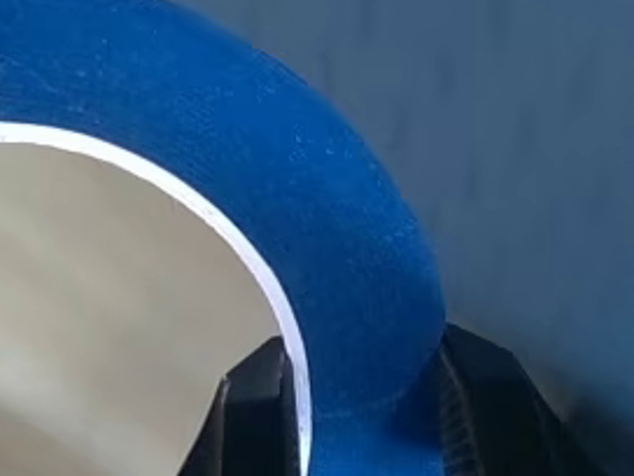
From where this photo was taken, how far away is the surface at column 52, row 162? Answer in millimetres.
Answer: 266 mm.
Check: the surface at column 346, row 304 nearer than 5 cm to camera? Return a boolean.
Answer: False
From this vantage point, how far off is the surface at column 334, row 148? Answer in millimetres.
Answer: 125 mm.
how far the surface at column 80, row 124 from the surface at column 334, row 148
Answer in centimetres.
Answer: 3.4 cm.
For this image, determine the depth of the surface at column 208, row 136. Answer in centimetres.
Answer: 12.3 cm.
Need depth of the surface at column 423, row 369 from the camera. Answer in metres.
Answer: 0.128 m.
